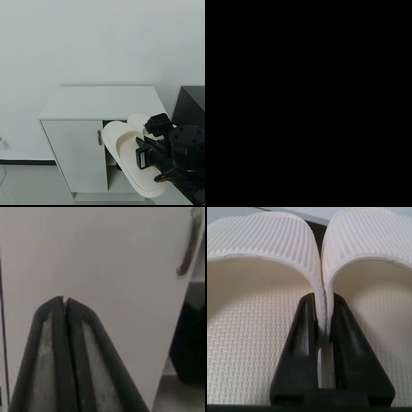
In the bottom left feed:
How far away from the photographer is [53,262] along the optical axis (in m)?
0.49

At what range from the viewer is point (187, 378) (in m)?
0.73

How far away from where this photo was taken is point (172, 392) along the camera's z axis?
3.159 ft

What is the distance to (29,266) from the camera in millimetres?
485

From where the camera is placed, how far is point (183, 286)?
0.55 metres

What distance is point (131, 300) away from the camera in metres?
0.55

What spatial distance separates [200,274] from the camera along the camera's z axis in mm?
618

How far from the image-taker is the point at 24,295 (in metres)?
0.51

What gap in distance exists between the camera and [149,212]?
1.551 ft
